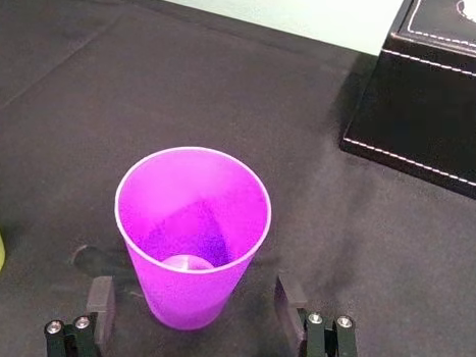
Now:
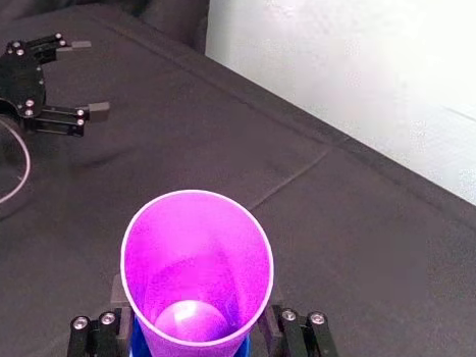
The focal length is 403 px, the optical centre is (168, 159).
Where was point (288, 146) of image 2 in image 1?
[83, 16]
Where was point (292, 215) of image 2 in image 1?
[88, 72]
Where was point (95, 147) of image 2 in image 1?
out of view
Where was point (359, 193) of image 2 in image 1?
[156, 38]
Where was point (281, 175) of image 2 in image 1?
[76, 42]
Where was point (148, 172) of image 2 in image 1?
out of view
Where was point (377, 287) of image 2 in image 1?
[176, 108]
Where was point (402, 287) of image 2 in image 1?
[199, 102]
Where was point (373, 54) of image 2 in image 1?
out of view
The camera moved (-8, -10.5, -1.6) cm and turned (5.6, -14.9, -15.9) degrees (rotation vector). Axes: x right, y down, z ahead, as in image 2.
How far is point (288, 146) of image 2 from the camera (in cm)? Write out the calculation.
In image 1: (83, 16)
Lens distortion: small
Without the rotation = (83, 16) rotated by (-5.6, 14.9, 15.9) degrees = (224, 57)
Disparity in y = 57 - 146 = -89 px
Pixels from centre = 57 - 159 = -102 px
Depth = (focal length · move down - pixels from centre · move ahead) / disparity = (403 · (-10.5) - (-102) · (-1.6)) / (-89) = (-4231.5 - 163.2) / (-89) = -4394.7 / (-89) = 49.4 cm
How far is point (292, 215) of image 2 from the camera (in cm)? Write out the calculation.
In image 1: (88, 72)
Lens distortion: small
Without the rotation = (88, 72) rotated by (-5.6, 14.9, 15.9) degrees = (214, 109)
Disparity in y = 109 - 215 = -106 px
Pixels from centre = 109 - 159 = -50 px
Depth = (focal length · move down - pixels from centre · move ahead) / disparity = (403 · (-10.5) - (-50) · (-1.6)) / (-106) = (-4231.5 - 80) / (-106) = -4311.5 / (-106) = 40.7 cm
